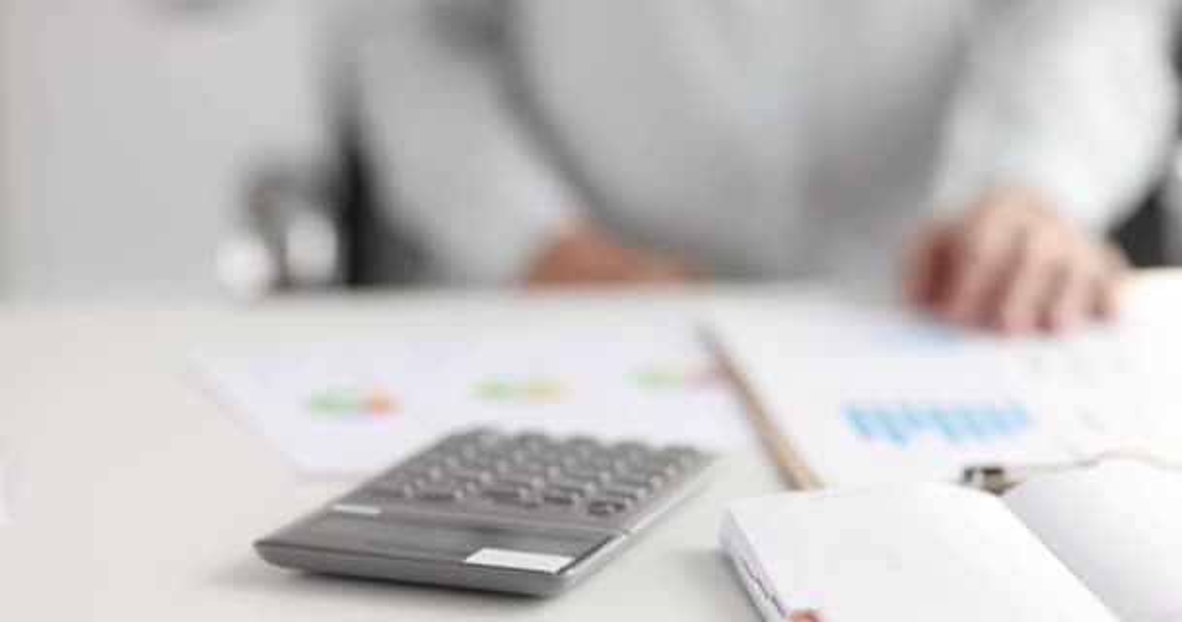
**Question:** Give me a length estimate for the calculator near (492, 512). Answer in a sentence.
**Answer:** My estimate is 156 millimetres.

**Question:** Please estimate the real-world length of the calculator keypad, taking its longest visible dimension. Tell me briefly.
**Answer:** Approximately 126 millimetres.

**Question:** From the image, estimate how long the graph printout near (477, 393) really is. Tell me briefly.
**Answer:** Estimated 225 millimetres.

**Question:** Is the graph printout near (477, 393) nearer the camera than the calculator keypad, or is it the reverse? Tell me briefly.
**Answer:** Looks like the calculator keypad.

